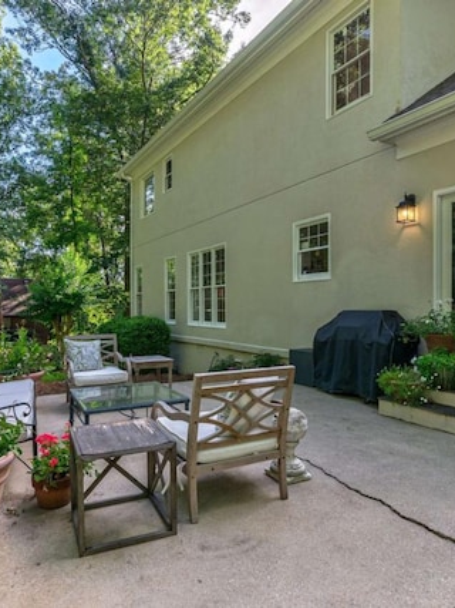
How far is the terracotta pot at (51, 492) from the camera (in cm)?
285.7
